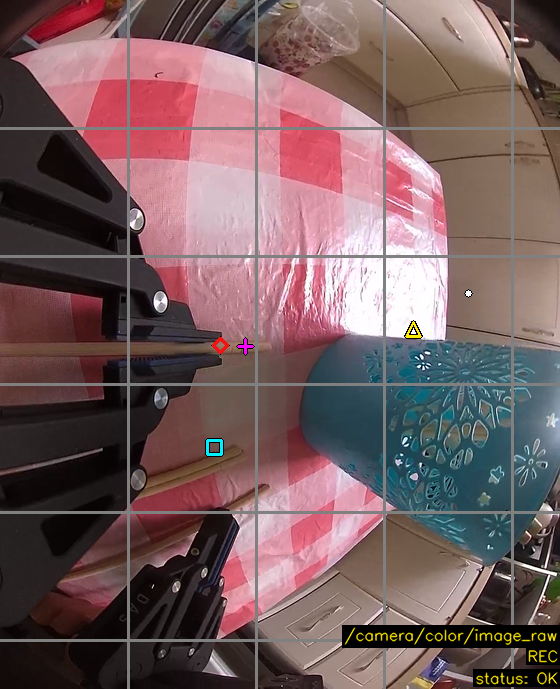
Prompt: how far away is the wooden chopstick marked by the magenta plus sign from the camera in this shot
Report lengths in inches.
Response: ~5.6 inches

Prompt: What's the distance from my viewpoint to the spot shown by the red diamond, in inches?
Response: ~5.1 inches

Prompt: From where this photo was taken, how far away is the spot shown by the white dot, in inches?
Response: ~32.9 inches

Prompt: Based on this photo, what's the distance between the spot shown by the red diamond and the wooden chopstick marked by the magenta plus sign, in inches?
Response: ~0.7 inches

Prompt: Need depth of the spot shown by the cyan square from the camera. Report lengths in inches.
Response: ~5.6 inches

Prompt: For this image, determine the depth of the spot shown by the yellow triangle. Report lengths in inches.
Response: ~10.2 inches

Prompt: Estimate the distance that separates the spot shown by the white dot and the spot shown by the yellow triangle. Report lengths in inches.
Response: ~33.5 inches

